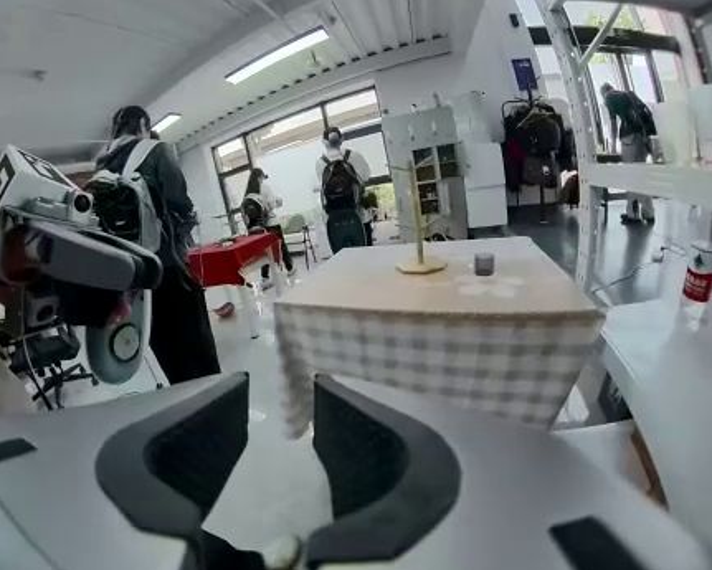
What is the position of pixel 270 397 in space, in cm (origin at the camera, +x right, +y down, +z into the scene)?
(-48.0, 68.2, 137.7)

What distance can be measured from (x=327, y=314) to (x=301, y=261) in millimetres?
3430

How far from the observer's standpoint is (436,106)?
110.02 inches

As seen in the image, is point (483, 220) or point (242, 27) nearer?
point (242, 27)

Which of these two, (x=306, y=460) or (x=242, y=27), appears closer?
(x=306, y=460)

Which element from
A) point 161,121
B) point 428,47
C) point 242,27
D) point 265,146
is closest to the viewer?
point 242,27

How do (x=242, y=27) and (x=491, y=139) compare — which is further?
(x=491, y=139)

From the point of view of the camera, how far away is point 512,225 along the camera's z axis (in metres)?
3.166

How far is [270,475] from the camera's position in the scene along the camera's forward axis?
95.2cm

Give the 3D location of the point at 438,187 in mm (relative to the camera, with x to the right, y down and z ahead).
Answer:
(1115, -1233, 3171)

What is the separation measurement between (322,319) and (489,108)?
386.3cm

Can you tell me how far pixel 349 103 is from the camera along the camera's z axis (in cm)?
358.7

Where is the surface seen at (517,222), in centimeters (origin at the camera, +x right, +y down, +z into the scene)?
(217.7, -76.5, 315.8)

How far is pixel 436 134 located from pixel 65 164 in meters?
5.873

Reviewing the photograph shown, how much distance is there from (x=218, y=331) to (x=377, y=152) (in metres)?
3.536

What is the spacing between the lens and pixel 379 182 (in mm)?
3988

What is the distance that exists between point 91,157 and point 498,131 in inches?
262.29

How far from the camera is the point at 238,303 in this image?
266.9cm

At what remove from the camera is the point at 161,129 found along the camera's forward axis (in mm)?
2386

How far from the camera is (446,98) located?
2843mm

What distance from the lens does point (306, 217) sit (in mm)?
4046

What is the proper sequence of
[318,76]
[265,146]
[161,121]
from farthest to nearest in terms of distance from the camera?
[265,146], [318,76], [161,121]

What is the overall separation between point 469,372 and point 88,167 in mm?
5533
